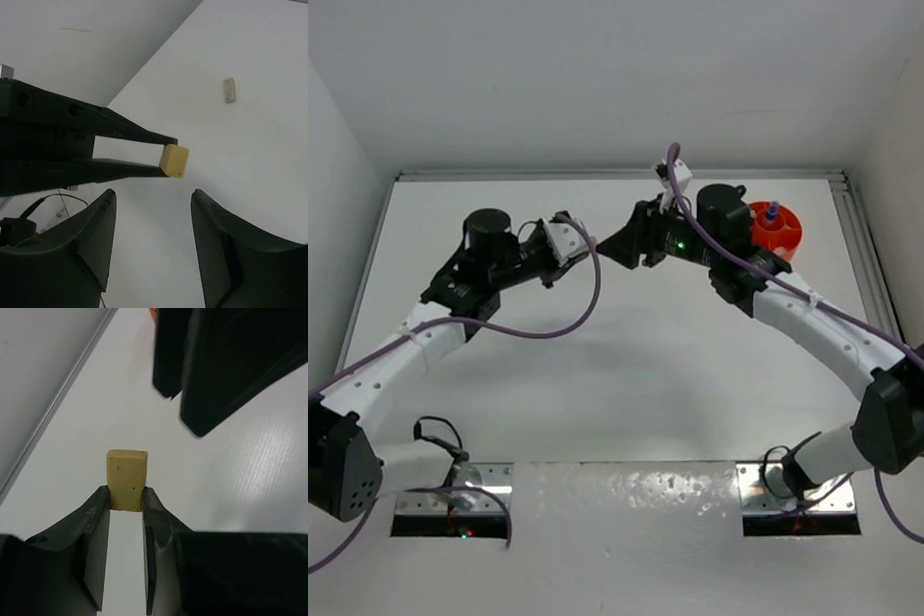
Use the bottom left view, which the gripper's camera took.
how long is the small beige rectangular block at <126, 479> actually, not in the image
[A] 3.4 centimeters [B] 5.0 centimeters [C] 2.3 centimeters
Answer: A
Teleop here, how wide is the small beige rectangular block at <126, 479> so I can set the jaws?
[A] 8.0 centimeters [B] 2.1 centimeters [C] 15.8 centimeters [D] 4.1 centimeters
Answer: B
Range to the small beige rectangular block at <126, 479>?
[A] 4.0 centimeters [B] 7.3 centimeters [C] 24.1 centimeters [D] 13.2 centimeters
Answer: D
